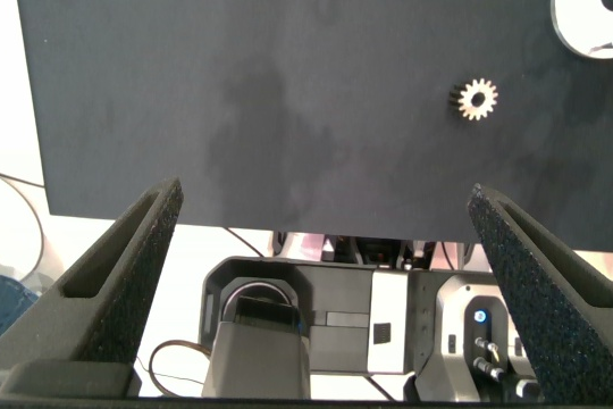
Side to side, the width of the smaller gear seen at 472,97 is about 43 millimeters.
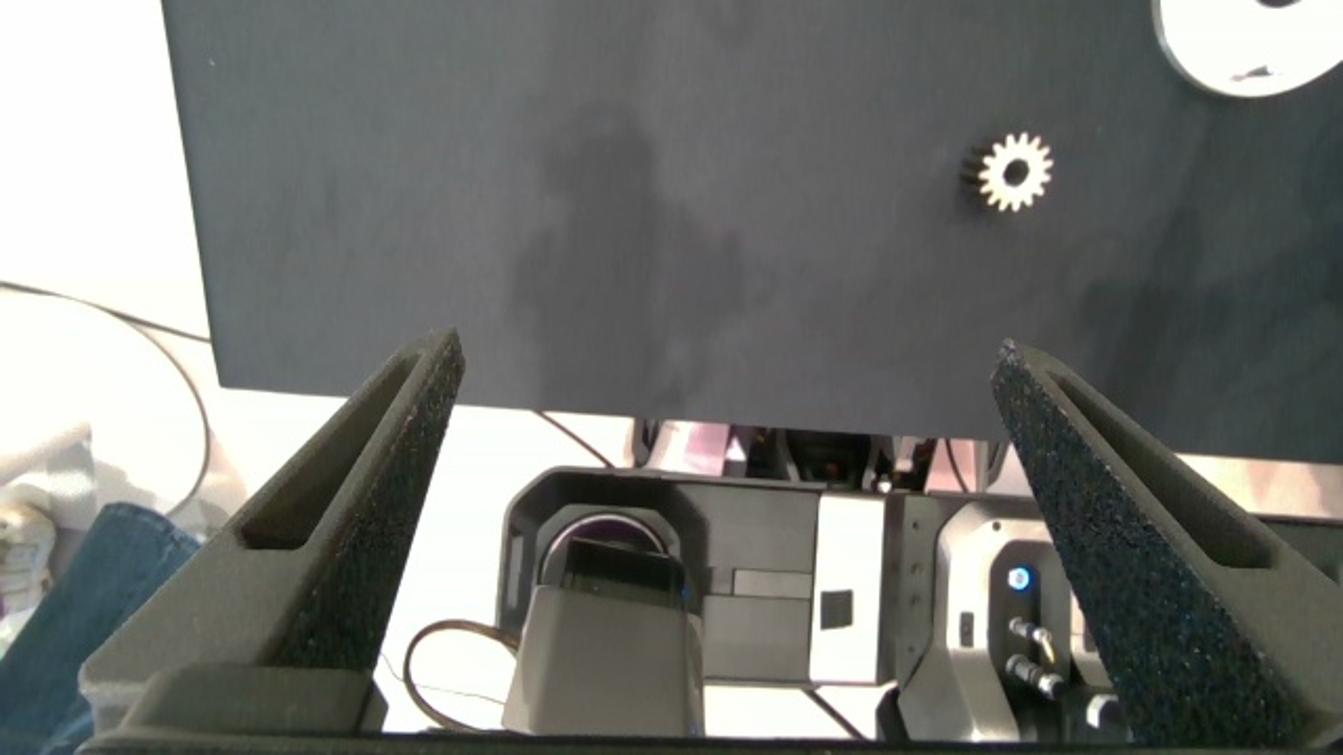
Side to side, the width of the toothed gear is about 41 millimeters.
